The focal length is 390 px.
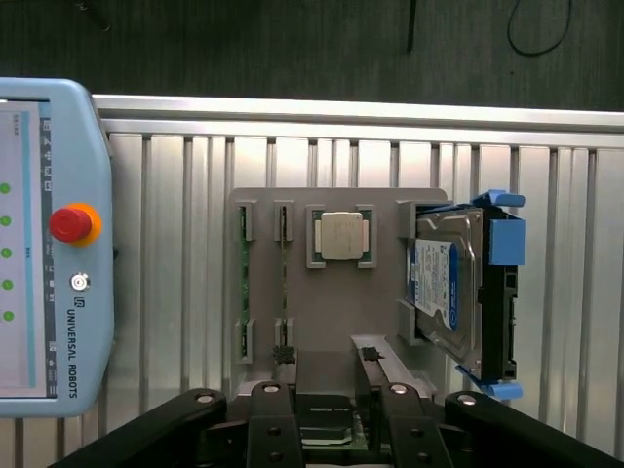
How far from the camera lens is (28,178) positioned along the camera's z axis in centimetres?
32.7

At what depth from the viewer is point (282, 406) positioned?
0.10 metres

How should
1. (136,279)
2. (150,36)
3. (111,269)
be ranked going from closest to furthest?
(111,269) < (136,279) < (150,36)

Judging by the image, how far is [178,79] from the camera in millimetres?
1176

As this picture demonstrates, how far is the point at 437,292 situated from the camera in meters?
0.29

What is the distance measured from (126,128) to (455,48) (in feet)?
3.88

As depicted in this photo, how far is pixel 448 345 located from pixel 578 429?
0.25 m

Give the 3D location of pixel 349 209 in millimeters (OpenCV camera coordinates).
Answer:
(36, -28, 364)

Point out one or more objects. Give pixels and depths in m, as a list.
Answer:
- ram [285, 287]: 0.362 m
- grey holder [332, 312]: 0.366 m

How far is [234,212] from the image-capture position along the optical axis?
344 millimetres

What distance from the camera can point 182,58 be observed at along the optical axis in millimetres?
1177

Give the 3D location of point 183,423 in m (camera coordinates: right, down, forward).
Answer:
(-0.031, 0.045, 0.093)

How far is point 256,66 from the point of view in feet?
3.90

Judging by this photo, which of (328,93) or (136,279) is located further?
(328,93)

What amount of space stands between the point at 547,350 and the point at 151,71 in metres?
1.24

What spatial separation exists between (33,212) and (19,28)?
3.977ft

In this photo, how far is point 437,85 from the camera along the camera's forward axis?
1216 millimetres

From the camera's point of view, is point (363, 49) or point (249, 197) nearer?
point (249, 197)
